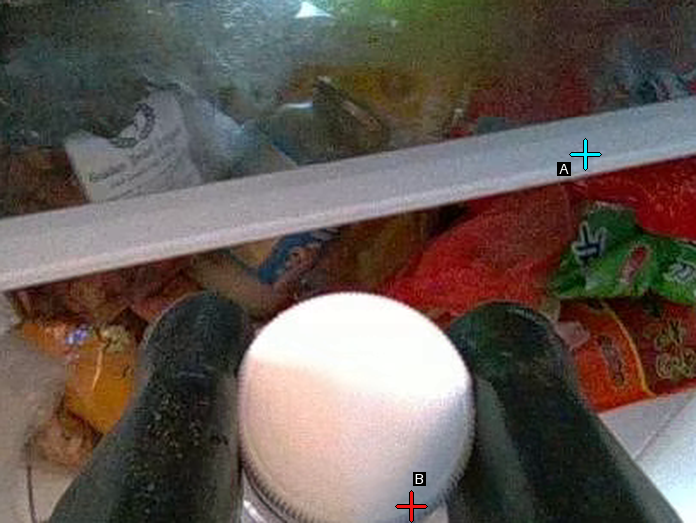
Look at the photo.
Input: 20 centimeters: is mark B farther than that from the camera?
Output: No.
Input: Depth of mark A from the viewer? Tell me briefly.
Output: 39.4 centimeters or so.
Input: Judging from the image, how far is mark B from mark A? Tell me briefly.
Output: The distance is about 34.8 centimeters.
